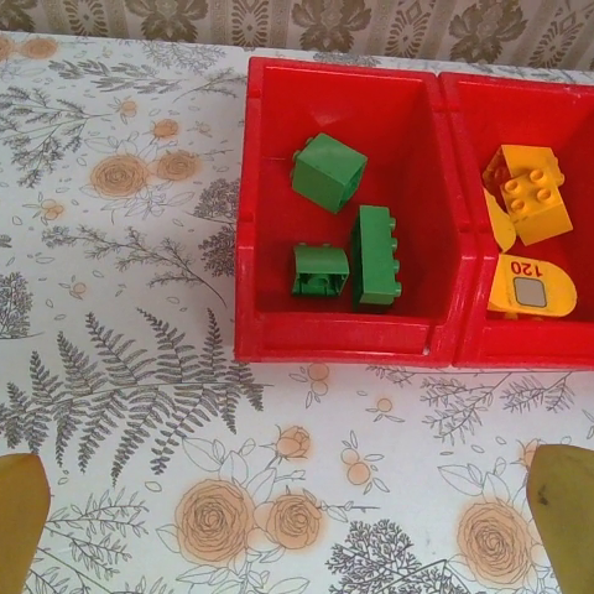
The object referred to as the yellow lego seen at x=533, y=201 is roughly 47 millimetres long.
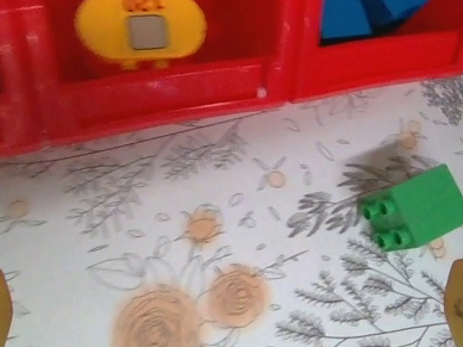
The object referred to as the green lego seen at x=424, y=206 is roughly 47 millimetres long.
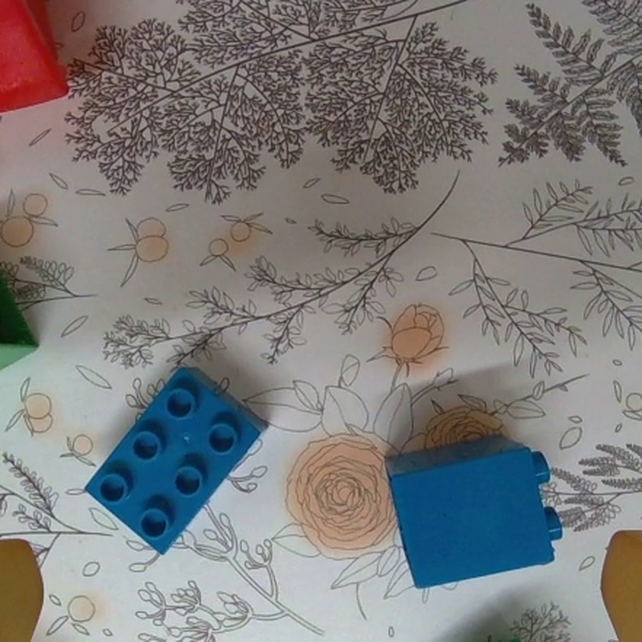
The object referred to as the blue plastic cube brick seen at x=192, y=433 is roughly 49 millimetres long.
